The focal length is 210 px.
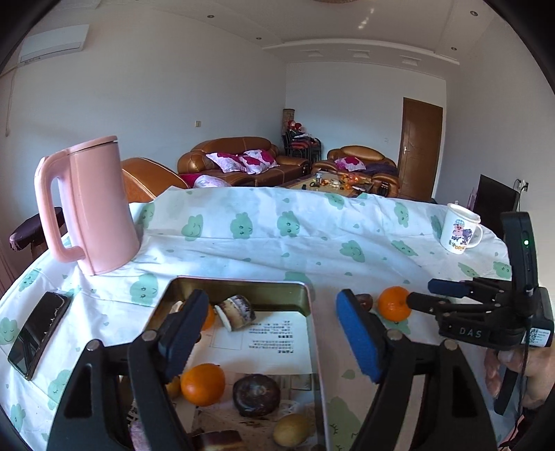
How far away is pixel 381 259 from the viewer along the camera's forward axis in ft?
1.11

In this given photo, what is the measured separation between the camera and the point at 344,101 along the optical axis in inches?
140.14

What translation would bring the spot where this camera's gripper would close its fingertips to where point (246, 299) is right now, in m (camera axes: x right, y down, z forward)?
(-0.026, 0.030, 0.084)

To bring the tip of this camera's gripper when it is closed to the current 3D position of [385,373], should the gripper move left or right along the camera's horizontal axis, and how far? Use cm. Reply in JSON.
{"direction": "right", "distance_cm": 4.2}

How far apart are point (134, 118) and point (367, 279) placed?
2.60 meters

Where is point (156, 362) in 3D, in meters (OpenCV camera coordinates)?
(-0.045, 0.049, 0.064)

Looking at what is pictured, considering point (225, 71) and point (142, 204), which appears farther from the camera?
point (225, 71)

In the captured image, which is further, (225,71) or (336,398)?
(225,71)

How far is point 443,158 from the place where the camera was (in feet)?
9.83

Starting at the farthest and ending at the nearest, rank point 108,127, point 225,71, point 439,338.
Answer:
point 225,71
point 108,127
point 439,338

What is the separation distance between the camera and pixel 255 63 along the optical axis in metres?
2.97

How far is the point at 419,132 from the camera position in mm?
3103

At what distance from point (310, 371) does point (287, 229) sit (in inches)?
11.13

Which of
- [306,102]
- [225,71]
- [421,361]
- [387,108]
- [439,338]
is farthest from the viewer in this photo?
[306,102]

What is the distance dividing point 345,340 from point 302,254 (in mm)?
170

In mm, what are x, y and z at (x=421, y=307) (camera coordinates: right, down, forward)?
(152, 72, 168)

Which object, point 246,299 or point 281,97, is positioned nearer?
point 246,299

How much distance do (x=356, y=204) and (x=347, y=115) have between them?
4.29m

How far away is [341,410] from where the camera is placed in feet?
0.42

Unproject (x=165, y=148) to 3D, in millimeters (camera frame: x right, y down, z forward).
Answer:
(-1316, -1103, 2224)

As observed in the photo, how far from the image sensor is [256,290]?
0.729ft

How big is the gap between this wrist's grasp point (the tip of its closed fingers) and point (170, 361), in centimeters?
7.7

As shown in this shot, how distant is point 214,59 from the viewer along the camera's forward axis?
2.25m

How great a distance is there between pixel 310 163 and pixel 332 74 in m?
2.22

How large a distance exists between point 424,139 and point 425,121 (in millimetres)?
399

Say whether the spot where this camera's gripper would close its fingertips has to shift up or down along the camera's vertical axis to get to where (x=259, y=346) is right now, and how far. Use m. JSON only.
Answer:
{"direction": "down", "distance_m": 0.074}

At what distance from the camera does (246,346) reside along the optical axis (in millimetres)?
192
